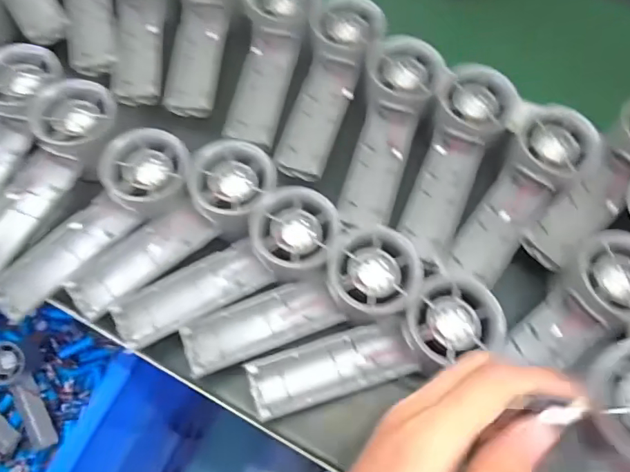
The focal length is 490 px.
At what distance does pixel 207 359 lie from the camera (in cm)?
32.7

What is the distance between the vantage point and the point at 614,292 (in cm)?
31.6

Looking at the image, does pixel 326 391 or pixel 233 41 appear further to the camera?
pixel 233 41

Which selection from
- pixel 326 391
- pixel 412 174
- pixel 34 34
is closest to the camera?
pixel 326 391

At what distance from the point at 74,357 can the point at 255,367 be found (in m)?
0.536

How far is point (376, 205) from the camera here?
0.359 metres

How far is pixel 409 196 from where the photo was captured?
36.2 centimetres

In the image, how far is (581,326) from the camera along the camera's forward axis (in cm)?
32.2

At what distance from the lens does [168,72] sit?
40.5cm

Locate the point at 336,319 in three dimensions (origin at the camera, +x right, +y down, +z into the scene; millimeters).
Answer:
(14, 56, 327)

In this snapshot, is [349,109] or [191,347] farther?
[349,109]

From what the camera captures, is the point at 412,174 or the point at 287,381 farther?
the point at 412,174

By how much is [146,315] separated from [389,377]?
0.166 meters

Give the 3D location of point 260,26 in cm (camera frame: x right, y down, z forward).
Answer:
(-4.6, -17.8, 41.6)

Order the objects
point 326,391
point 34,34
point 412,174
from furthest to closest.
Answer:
point 34,34, point 412,174, point 326,391

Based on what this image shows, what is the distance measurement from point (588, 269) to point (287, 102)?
0.815ft

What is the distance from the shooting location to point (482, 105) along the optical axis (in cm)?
37.4

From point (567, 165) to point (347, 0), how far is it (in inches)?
8.35

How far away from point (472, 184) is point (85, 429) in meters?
0.381

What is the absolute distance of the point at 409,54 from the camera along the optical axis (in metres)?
0.386

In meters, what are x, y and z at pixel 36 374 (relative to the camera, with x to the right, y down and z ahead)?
(-0.397, 0.197, 0.699)

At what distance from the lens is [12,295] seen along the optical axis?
328mm

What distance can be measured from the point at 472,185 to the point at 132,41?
12.05 inches
